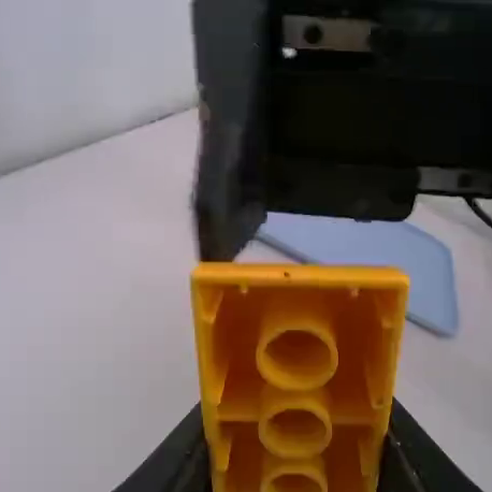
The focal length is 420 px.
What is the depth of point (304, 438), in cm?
7.2
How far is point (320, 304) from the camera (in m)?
0.067
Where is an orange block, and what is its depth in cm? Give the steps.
Location: (298, 341)
Opposite edges: (201, 389), (392, 389)
Apparent span = 392 - 201 = 191 px
True span ≈ 3.1 cm
Distance = focal length · true span / apparent span = 420 · 3.1 / 191 = 6.8 cm
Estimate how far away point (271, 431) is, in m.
0.071
